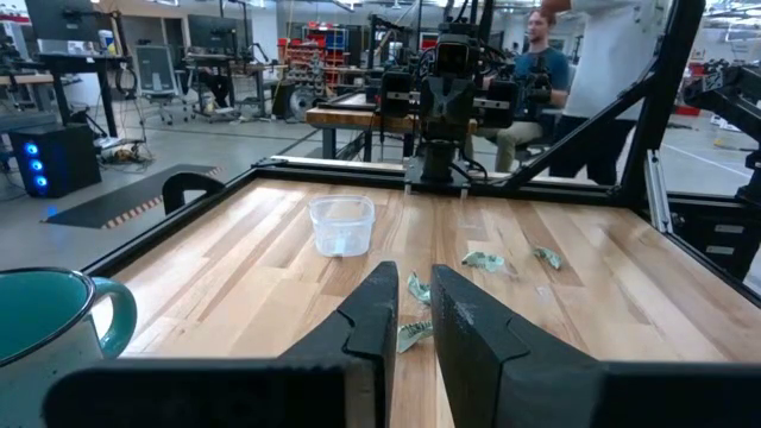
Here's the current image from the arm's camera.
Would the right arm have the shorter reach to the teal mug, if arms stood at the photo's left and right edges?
no
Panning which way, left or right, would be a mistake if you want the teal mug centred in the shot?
right
